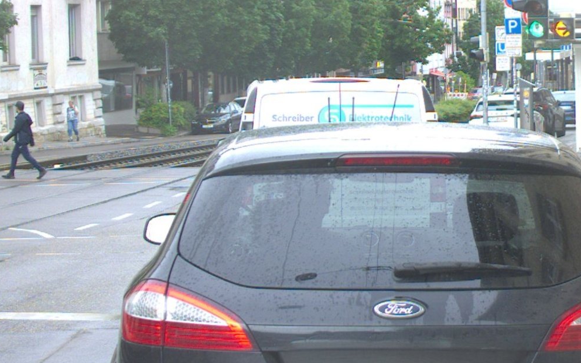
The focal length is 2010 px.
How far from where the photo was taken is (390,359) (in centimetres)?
553

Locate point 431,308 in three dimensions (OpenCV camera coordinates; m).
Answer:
(0.39, 0.35, 5.52)

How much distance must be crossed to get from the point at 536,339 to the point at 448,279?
0.30 m

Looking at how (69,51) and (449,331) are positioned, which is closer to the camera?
(449,331)

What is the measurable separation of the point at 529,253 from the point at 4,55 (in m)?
68.3

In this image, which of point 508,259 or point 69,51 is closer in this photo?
point 508,259

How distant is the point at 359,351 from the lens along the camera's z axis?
5.53 m

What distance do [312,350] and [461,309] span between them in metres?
0.43

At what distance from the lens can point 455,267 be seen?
219 inches

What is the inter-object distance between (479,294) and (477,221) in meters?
0.20

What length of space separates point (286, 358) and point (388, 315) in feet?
0.99

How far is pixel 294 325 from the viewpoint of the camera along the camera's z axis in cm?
556

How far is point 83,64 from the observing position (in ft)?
264

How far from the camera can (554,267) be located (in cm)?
557

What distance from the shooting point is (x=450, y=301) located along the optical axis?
18.2 ft

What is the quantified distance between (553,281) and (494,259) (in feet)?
0.58

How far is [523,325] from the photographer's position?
5.54 meters

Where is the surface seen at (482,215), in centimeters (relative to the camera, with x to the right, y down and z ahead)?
(54, 9, 562)

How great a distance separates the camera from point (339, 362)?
5.54 m

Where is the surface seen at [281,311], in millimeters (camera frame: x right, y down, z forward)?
(-25, 356, 5537)
